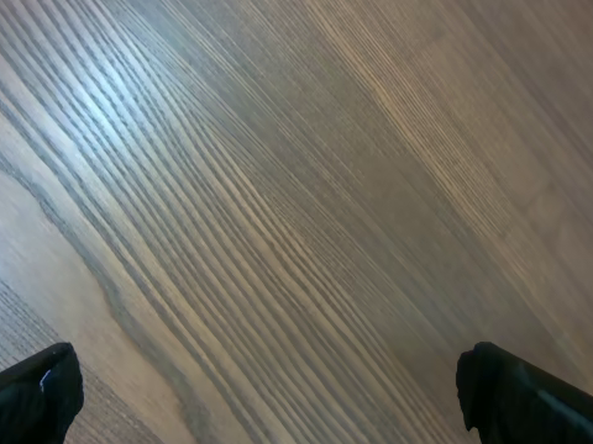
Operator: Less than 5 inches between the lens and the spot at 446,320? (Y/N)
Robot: N.
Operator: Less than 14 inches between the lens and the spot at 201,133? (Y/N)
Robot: Y.
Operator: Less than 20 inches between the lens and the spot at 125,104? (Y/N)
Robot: Y.
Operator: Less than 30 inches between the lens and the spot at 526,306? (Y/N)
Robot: Y.
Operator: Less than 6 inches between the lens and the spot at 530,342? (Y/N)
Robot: N.
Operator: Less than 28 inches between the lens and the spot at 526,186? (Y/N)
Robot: Y.
